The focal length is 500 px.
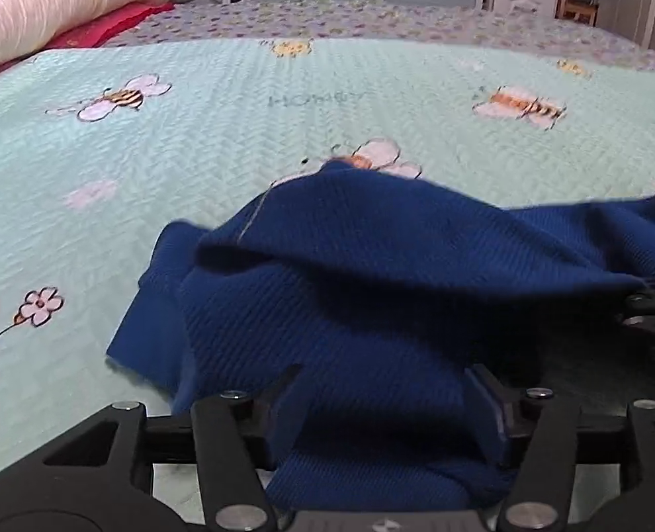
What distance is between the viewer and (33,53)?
801mm

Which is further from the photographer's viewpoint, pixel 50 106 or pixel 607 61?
pixel 607 61

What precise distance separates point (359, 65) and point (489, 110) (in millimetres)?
247

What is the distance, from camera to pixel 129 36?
107.3cm

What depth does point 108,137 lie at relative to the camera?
49.4 cm

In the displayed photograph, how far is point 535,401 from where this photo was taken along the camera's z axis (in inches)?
3.74

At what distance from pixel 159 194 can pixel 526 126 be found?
427mm

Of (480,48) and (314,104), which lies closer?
(314,104)

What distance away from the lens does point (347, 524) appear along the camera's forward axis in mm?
62

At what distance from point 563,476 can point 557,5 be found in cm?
296.8

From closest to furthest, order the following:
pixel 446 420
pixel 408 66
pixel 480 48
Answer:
pixel 446 420 → pixel 408 66 → pixel 480 48

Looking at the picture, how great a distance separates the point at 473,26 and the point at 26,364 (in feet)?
4.292

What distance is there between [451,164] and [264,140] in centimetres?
18.8

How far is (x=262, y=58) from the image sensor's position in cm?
77.4

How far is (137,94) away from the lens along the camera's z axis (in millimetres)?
597

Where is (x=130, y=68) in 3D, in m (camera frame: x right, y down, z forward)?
(-0.336, -0.323, 0.729)

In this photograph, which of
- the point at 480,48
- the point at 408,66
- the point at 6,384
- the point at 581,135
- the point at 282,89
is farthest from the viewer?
the point at 480,48

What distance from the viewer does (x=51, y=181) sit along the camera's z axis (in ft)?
1.369

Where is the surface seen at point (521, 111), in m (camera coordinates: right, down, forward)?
(0.254, -0.206, 0.595)

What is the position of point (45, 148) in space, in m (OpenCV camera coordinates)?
(-0.319, -0.127, 0.475)

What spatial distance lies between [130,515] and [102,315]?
238 millimetres

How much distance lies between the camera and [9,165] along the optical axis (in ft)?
1.457

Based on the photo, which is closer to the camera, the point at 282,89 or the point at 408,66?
the point at 282,89
